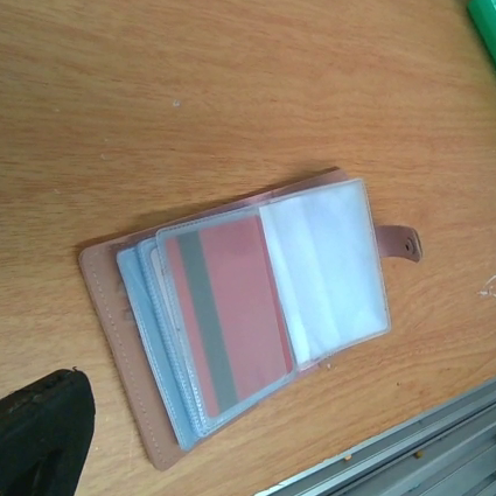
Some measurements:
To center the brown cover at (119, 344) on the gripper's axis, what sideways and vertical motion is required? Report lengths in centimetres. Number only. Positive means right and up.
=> [-7.9, -5.4]
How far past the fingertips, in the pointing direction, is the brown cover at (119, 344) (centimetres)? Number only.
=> 8.1
